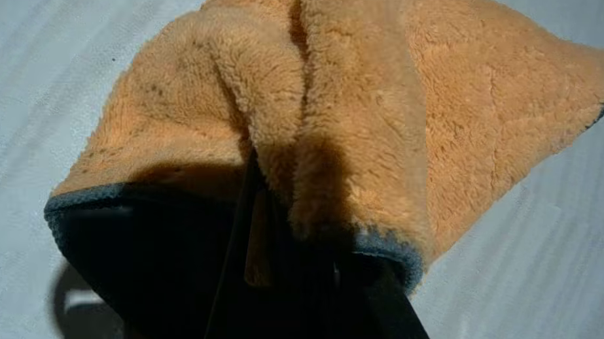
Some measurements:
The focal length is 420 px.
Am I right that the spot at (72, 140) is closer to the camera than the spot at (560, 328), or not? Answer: Yes.
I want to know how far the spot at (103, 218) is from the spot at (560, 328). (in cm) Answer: Approximately 18.9 cm.
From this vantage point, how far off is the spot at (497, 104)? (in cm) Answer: Approximately 16.0 cm.
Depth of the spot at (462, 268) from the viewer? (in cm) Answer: Approximately 17.9 cm.
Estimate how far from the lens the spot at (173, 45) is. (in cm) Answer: Approximately 13.3 cm.
